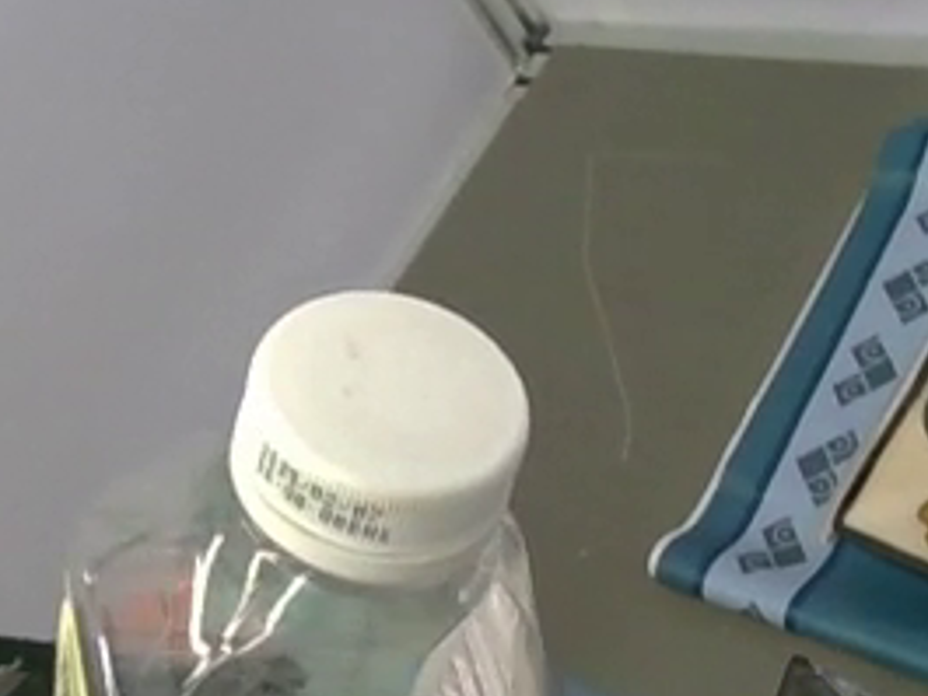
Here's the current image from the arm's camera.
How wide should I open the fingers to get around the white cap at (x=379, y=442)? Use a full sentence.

The white cap at (x=379, y=442) measures 3.7cm across.

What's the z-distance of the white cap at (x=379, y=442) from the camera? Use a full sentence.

Looking through the camera, the white cap at (x=379, y=442) is about 17.9cm away.

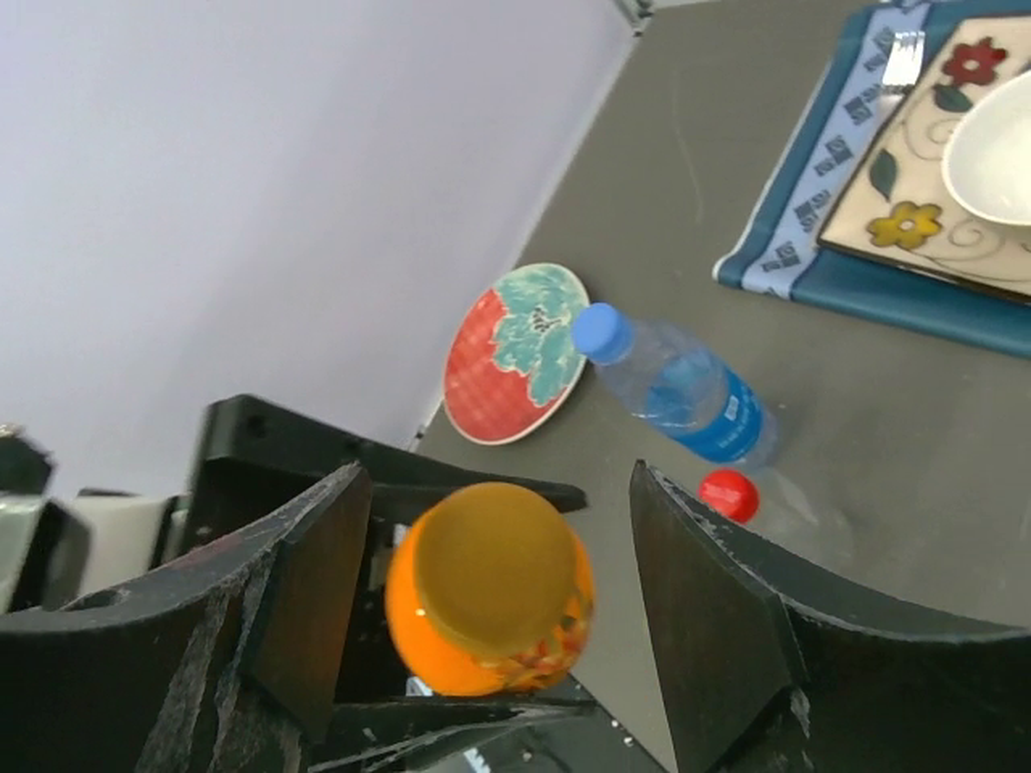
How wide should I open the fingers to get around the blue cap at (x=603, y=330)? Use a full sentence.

The blue cap at (x=603, y=330) measures 3.6cm across.

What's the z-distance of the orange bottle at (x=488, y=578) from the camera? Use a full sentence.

Looking through the camera, the orange bottle at (x=488, y=578) is about 14.7cm away.

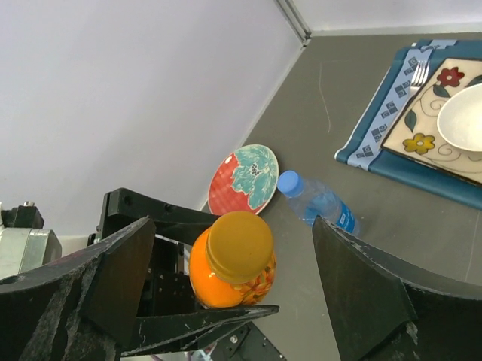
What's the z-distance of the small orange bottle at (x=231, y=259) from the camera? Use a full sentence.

Looking through the camera, the small orange bottle at (x=231, y=259) is about 16.7cm away.

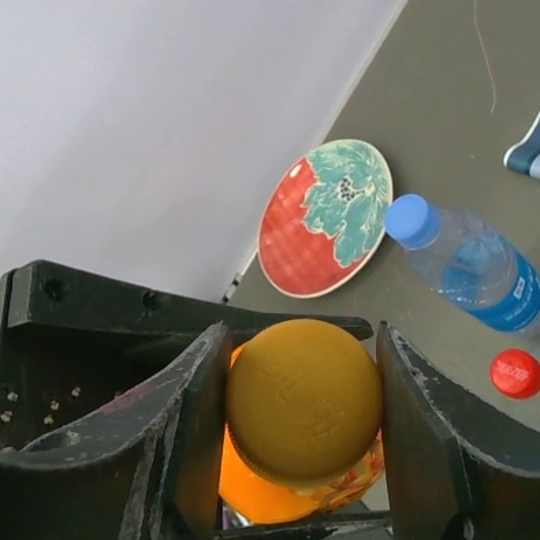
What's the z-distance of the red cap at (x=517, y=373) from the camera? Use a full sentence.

Looking through the camera, the red cap at (x=517, y=373) is about 32.6cm away.

